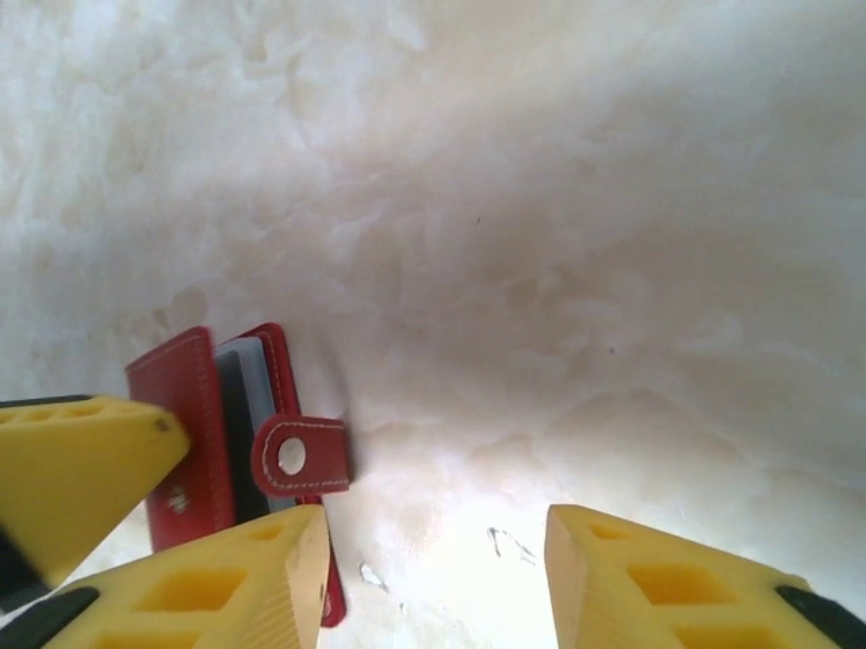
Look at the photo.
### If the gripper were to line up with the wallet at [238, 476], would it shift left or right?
left

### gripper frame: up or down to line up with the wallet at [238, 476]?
down

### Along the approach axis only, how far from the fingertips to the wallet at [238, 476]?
about 69 millimeters

